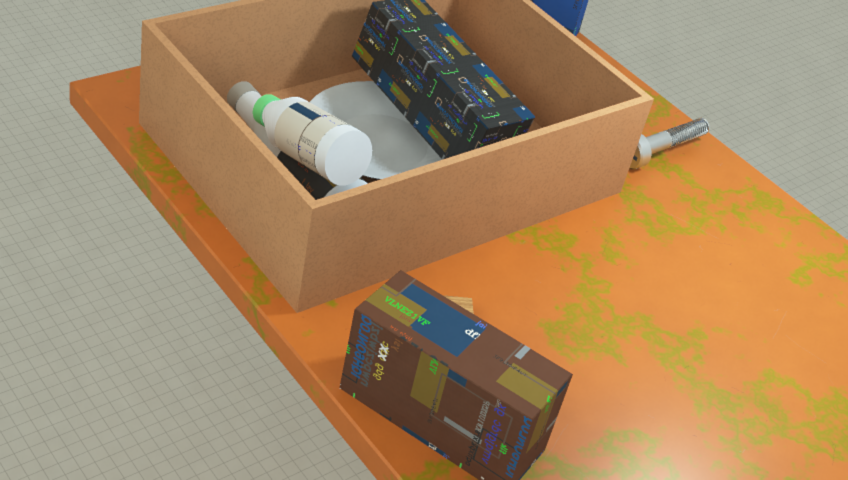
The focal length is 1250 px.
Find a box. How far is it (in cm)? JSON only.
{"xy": [452, 379], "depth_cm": 94.6}
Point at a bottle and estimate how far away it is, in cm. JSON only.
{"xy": [314, 138], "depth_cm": 108.8}
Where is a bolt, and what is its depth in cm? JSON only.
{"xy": [667, 140], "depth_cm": 134.8}
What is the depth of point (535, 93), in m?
1.356
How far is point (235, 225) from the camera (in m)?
1.139
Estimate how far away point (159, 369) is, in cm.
203.5
